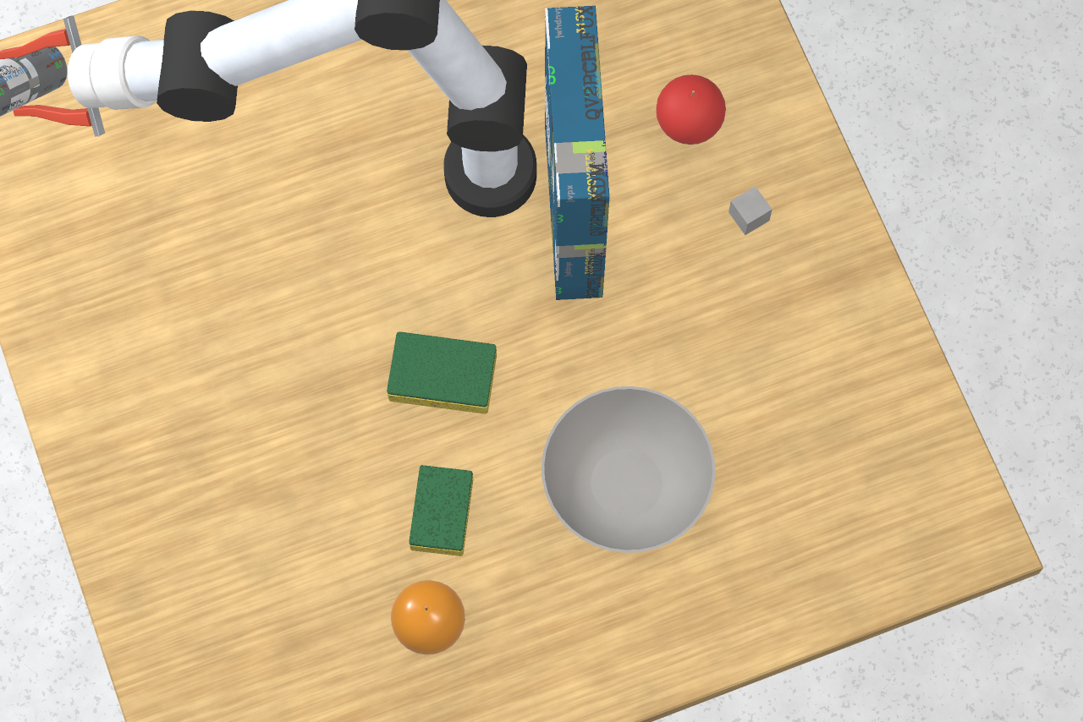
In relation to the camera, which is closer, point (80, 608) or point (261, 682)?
point (261, 682)

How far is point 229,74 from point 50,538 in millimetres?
1123

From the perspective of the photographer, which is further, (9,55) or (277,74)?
(277,74)

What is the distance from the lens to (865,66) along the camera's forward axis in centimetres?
356.7

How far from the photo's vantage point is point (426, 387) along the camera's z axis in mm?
2612

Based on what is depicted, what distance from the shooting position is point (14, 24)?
11.772 ft

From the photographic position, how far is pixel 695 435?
2.581 metres

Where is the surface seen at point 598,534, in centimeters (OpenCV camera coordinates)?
(5.9, 17.9, 256.6)

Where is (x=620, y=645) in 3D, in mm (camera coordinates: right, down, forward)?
(81, 291, 2552)

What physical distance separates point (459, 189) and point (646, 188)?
0.207 m

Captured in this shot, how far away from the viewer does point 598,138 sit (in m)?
2.437

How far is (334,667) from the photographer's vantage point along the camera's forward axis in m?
2.544

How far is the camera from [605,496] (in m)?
2.600

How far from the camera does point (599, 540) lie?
2553mm

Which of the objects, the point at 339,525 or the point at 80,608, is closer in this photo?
the point at 339,525

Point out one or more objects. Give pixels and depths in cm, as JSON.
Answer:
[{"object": "box", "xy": [575, 151], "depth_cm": 243.2}]

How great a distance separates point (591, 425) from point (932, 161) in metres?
1.097

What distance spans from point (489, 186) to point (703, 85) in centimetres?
25.5
